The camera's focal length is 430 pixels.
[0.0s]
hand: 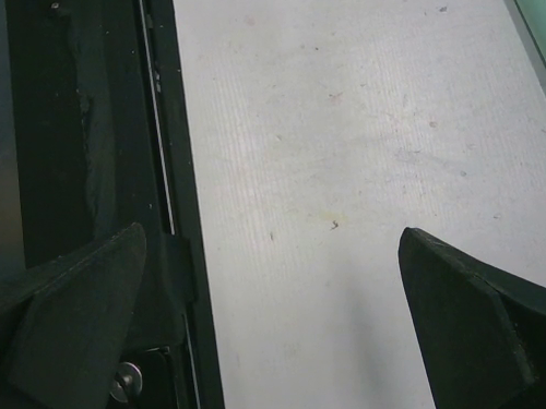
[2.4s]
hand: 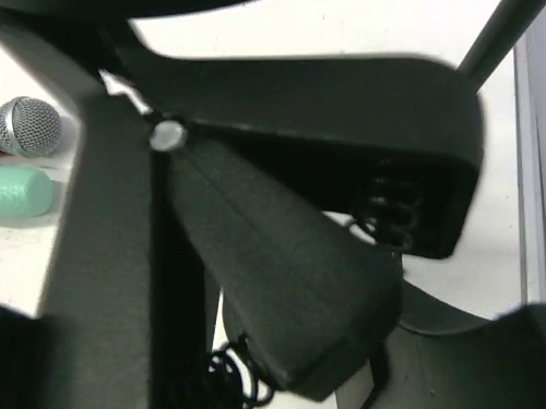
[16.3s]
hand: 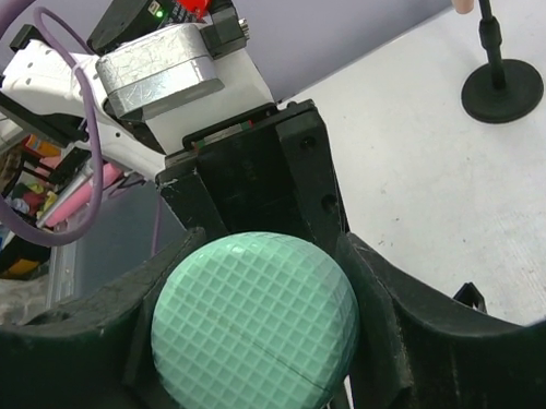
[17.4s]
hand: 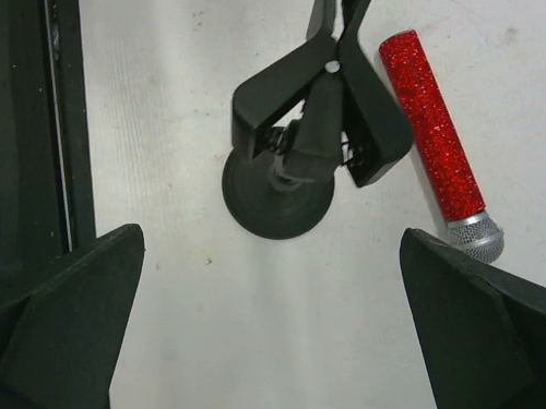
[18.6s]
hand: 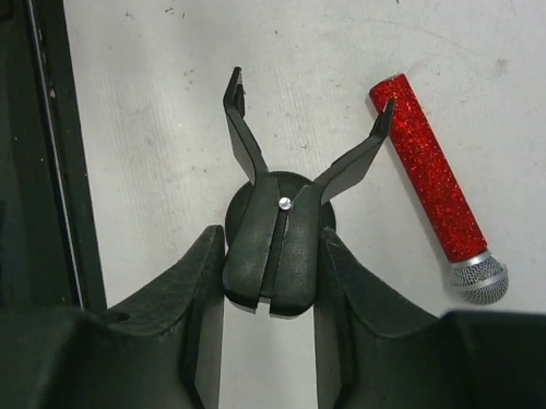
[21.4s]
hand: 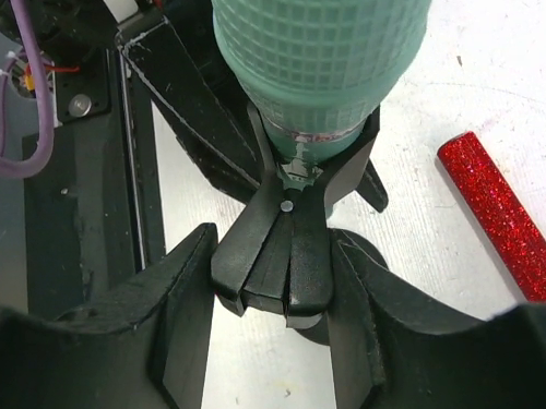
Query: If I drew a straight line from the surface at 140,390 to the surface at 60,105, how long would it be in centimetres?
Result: 53.7 centimetres
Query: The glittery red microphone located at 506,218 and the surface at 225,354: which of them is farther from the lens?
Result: The surface at 225,354
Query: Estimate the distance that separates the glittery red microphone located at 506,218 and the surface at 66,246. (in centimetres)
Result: 45.3 centimetres
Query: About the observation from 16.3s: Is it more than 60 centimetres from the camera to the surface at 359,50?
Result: Yes
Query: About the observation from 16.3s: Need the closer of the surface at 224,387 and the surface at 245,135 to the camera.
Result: The surface at 224,387
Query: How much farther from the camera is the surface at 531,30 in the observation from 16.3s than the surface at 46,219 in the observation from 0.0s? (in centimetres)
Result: 26.5 centimetres
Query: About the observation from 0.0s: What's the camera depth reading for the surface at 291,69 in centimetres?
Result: 34.9 centimetres
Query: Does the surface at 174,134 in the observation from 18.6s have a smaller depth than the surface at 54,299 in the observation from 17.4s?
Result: No
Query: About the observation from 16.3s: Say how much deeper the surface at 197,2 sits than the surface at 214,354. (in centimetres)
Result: 7.3 centimetres
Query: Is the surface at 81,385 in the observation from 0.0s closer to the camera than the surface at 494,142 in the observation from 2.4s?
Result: Yes
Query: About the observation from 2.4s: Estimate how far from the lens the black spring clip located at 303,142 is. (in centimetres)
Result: 6.4 centimetres
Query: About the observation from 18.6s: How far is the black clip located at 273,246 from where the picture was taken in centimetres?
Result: 13.2 centimetres
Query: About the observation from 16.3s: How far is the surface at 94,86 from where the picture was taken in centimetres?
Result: 36.3 centimetres
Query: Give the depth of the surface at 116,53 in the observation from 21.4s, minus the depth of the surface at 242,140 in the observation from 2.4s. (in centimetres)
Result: 46.4 centimetres
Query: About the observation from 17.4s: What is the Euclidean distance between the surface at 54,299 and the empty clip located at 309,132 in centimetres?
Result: 7.4 centimetres
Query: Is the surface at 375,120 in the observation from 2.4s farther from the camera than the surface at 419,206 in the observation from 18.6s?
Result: No
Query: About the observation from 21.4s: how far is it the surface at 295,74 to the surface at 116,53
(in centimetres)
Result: 51.5 centimetres
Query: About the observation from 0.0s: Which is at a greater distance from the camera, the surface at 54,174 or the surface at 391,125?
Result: The surface at 54,174
